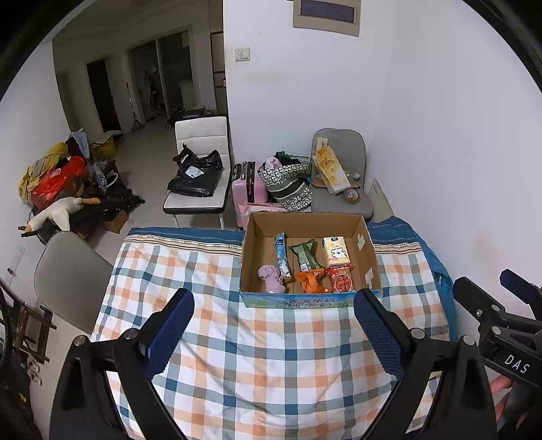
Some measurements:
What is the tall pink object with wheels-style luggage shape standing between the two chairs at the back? A pink suitcase
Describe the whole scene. A table with a plaid covering stands in a white-walled room, and an open box holding several small colourful items sits near its far edge. Behind it are chairs with bags and other belongings on them, and more clutter is piled on the left. Black robotic parts are visible at the bottom and right of the view.
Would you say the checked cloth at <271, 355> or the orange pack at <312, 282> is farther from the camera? The orange pack.
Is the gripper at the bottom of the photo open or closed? The gripper is open.
